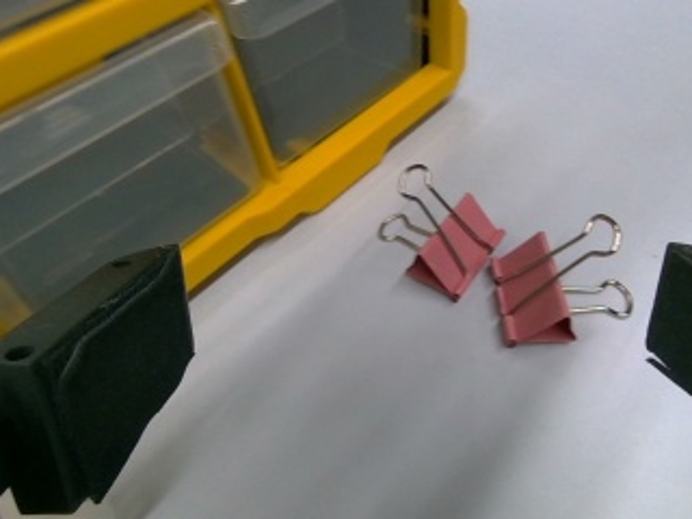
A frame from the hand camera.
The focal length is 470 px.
Of pixel [282, 50] and pixel [507, 128], the one in front from the camera's view is pixel [282, 50].
The Euclidean distance from pixel [193, 364] to pixel [282, 50] measures 0.134 meters.
The vector from pixel [561, 401] to pixel [463, 476] has a length of 0.045 meters.
A straight line from pixel [355, 59] to pixel [507, 128] would be 0.096 meters long.
The distance between the lens and pixel [509, 124] is 0.263 meters.
The z-distance from the camera to pixel [193, 364] is 0.201 meters.
